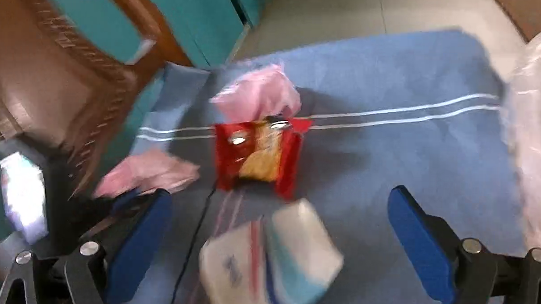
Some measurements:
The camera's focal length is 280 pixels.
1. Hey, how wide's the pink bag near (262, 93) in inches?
1.7 inches
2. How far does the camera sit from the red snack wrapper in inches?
9.2 inches
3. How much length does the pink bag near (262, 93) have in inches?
2.8 inches
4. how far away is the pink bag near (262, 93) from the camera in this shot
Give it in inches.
9.4 inches
